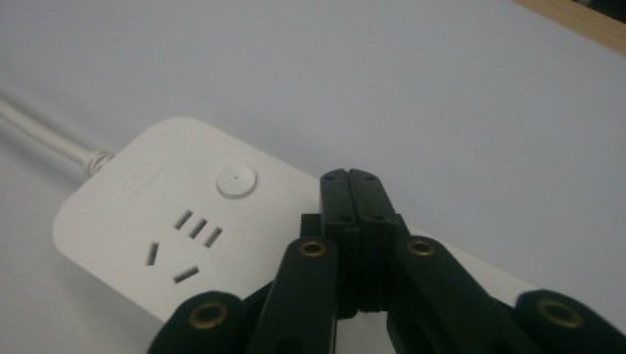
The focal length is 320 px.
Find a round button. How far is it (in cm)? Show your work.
Position in the image: (236, 180)
Edge pixels: (216, 181), (256, 181)
Size in the image = 256 - 216 = 40 px
True size ~ 1.4 cm
Distance = focal length * true size / size in the image = 320 * 1.4 / 40 = 11.2 cm
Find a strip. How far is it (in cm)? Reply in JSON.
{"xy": [161, 227], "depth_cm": 10.7}
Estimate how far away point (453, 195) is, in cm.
16.1
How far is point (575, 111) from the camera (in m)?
0.200
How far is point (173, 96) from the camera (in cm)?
18.2
